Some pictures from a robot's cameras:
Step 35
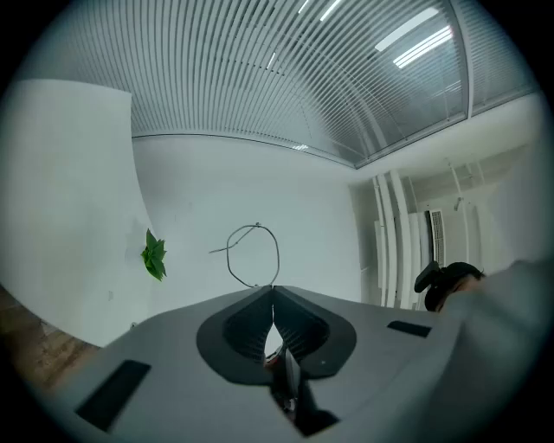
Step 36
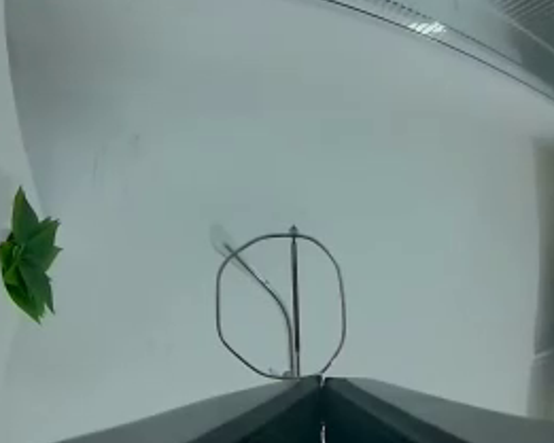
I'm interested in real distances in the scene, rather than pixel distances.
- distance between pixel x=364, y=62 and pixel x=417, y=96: 284 mm
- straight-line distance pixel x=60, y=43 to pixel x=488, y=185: 1440 mm
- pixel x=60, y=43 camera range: 669 mm
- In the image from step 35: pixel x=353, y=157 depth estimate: 959 mm
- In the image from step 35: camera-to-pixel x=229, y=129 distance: 551 mm
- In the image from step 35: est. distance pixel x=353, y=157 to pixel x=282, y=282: 1161 mm
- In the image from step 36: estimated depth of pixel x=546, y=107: 867 mm
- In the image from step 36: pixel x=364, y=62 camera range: 806 mm
